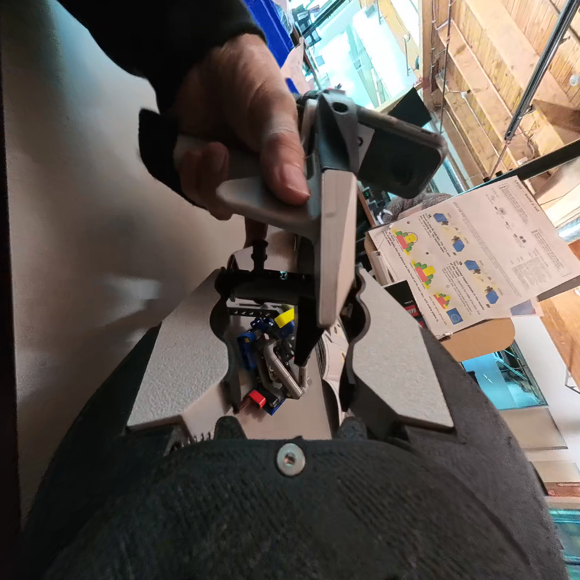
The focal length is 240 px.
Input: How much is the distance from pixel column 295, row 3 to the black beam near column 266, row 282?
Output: 5.276 metres
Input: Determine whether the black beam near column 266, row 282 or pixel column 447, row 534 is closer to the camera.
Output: pixel column 447, row 534
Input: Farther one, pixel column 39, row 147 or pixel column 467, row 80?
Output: pixel column 467, row 80
